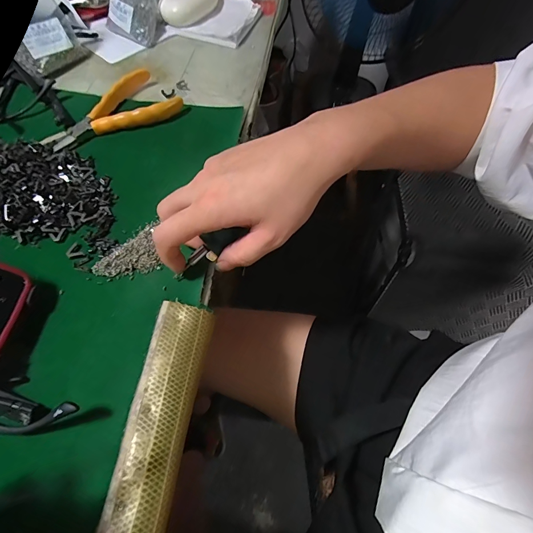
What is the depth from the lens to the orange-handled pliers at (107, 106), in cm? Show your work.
Edge pixels: (39, 142), (183, 102)
Real size across the view ≈ 16.2 cm
Apparent size = √((183 − 39)² + (142 − 102)²) = 149 px
Focal length ≈ 330 px
Depth = focal length × real size ÷ apparent size = 330 × 16.2 ÷ 149 = 35.9 cm
